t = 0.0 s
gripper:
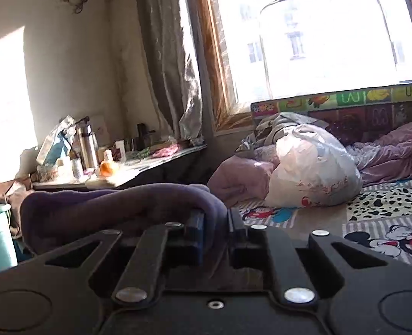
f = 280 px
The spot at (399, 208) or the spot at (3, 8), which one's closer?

spot at (399, 208)

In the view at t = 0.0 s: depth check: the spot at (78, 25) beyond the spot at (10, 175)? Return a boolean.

true

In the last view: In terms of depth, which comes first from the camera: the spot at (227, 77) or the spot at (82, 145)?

spot at (82, 145)

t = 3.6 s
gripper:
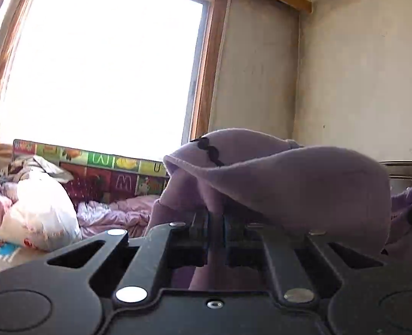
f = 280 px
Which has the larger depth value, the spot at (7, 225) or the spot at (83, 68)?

spot at (83, 68)

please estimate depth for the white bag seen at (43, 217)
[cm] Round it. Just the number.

101

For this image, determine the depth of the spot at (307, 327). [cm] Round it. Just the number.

5

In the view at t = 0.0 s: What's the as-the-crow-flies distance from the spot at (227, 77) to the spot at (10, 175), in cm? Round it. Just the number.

142

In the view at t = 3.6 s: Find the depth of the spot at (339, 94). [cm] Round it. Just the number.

172

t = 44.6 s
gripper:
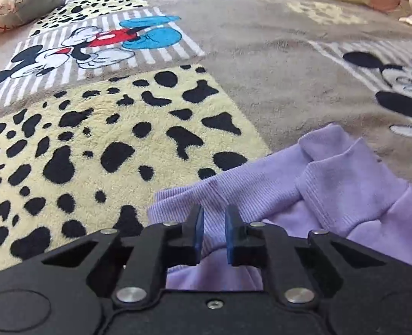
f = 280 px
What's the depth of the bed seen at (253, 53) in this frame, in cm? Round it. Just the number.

36

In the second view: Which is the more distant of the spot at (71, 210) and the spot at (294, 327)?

spot at (71, 210)

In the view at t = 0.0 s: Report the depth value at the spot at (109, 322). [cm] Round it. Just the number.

5

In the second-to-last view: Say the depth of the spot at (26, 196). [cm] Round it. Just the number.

108

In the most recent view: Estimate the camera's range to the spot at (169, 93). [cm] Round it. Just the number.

30

